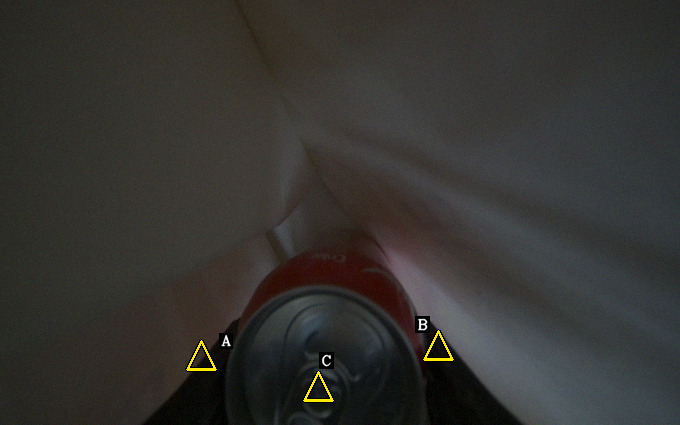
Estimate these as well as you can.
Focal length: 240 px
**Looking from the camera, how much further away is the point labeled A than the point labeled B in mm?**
104 mm.

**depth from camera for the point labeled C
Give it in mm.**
68 mm.

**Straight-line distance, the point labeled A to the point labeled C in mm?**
158 mm.

